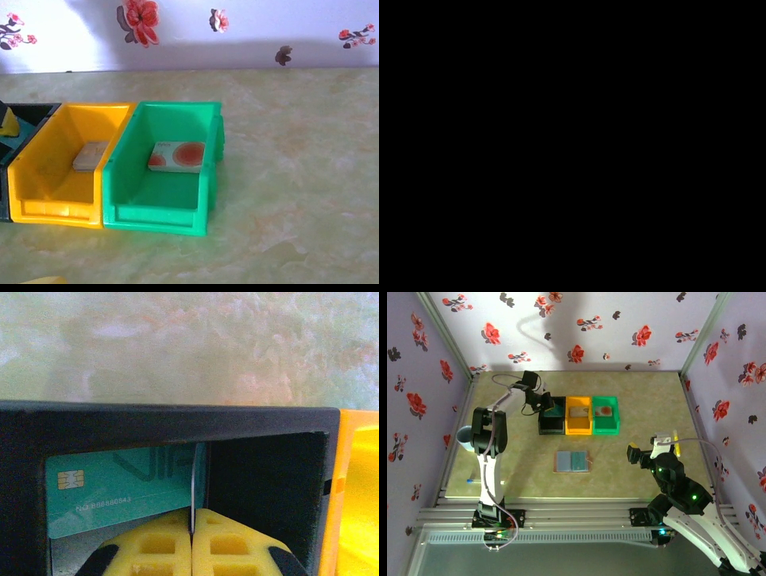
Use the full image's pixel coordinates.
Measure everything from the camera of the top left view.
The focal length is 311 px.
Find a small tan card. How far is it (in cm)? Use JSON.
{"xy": [89, 156], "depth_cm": 46.8}
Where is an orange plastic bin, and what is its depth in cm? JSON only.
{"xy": [49, 206], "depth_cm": 36.6}
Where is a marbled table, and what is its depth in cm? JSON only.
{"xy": [319, 176], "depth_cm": 42.1}
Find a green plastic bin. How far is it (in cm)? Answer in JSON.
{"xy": [160, 215], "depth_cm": 34.6}
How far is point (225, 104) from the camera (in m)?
0.562
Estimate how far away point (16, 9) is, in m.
0.626
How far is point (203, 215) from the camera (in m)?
0.336
